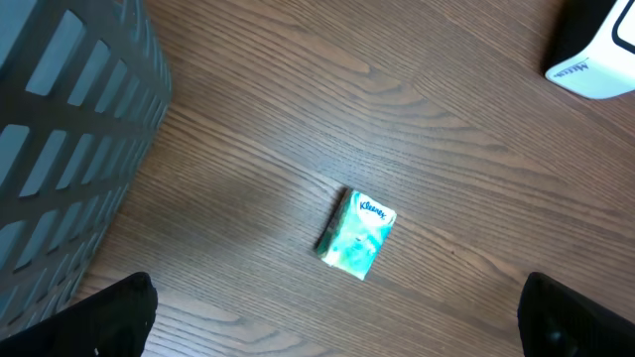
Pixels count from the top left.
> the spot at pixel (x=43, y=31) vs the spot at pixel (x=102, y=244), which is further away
spot at pixel (x=102, y=244)
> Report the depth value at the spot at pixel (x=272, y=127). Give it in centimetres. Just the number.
31.6
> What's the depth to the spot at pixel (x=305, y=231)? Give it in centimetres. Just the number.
32.6
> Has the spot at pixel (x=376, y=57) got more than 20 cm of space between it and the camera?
Yes
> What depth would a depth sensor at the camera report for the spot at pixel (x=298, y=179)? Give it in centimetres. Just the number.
32.3
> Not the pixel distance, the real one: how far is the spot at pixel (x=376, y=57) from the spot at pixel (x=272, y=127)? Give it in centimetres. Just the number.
13.1
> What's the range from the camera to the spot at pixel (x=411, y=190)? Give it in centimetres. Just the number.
34.6
